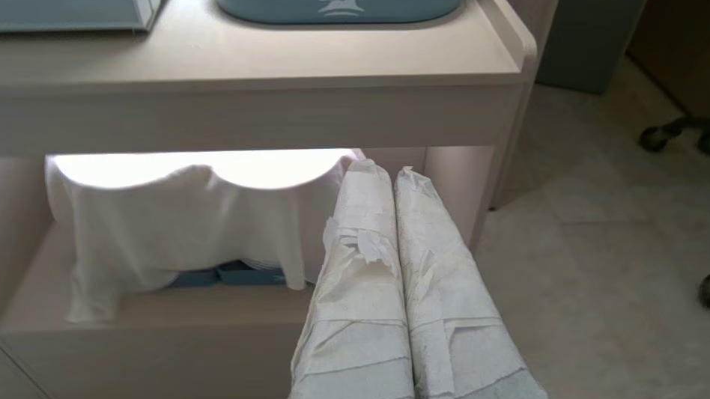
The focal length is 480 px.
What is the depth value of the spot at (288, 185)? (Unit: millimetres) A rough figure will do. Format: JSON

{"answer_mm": 761}

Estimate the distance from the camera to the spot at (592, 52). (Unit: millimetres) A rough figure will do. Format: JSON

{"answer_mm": 2048}

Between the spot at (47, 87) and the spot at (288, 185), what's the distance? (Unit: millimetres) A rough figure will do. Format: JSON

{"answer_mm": 346}

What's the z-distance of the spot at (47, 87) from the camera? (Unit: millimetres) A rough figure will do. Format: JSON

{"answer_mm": 512}

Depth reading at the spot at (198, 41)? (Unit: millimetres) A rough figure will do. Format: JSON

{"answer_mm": 579}

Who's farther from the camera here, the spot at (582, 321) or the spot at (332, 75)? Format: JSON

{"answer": "spot at (582, 321)"}

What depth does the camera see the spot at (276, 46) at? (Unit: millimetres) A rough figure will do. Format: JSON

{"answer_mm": 574}

